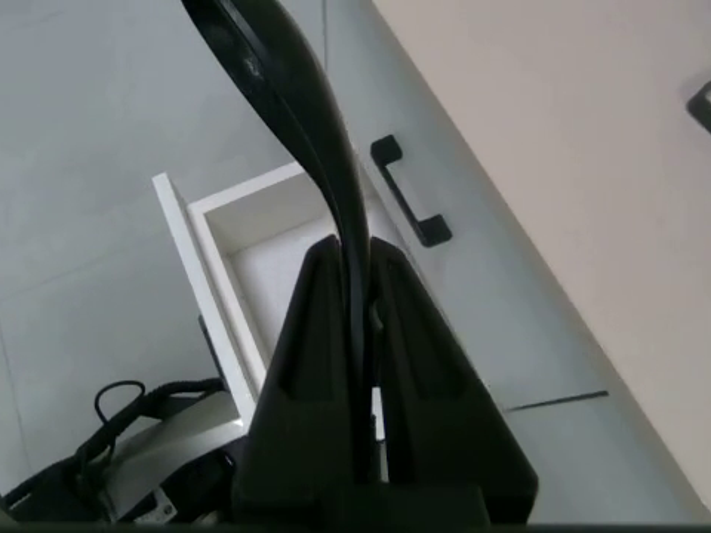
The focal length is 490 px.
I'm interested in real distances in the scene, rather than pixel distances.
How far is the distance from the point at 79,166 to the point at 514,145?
1.147 metres

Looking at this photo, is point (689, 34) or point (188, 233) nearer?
point (689, 34)

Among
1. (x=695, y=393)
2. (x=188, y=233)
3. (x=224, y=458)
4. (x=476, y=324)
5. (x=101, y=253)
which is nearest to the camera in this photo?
(x=695, y=393)

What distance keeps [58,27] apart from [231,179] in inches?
28.23

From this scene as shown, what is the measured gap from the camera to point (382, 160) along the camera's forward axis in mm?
408

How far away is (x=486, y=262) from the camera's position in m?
0.338

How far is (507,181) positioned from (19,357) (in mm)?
1097

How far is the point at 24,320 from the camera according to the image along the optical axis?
0.995m

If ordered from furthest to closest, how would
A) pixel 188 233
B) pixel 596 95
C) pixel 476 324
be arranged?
1. pixel 188 233
2. pixel 476 324
3. pixel 596 95

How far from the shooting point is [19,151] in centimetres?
112.9

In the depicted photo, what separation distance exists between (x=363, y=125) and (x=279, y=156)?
66.5 cm

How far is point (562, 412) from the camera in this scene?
0.320 meters

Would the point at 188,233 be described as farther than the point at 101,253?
No

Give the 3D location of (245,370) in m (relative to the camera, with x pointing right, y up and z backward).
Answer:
(-0.113, -0.106, -0.481)

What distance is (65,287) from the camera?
101.4 centimetres

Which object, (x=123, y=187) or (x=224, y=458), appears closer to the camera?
(x=224, y=458)

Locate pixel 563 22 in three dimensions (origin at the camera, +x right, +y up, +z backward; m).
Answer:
(0.122, 0.144, -0.290)

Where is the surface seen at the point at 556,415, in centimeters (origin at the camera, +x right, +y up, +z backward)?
(13.2, -9.9, -32.8)

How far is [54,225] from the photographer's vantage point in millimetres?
1062

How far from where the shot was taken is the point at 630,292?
234 mm

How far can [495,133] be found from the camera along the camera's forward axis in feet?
0.858

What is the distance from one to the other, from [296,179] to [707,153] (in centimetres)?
40.9

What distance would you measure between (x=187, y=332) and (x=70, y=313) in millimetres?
272
